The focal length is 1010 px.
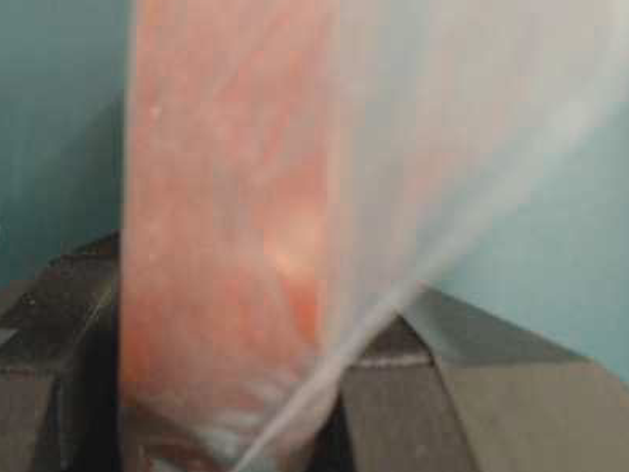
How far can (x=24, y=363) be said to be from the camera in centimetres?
8.9

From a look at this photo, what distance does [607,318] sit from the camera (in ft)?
0.658

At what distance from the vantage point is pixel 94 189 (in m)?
0.187

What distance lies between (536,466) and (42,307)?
5.3 cm

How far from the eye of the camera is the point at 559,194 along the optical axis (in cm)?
21.0

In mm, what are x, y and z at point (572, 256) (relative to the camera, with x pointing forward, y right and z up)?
(205, 51, -4)

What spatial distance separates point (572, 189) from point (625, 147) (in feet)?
0.055

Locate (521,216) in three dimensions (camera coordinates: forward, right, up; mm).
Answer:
(206, 41, 4)

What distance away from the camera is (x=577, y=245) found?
20.6 centimetres

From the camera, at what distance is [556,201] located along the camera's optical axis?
0.209 metres

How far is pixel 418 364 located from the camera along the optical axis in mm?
92

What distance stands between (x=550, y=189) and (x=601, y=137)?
1.8 cm

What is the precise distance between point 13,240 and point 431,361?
112mm

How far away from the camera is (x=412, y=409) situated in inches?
3.35

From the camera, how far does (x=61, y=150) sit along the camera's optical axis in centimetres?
19.1

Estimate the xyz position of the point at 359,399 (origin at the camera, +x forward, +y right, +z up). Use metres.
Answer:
(0.087, 0.004, -0.014)

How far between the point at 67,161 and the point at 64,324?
97 millimetres
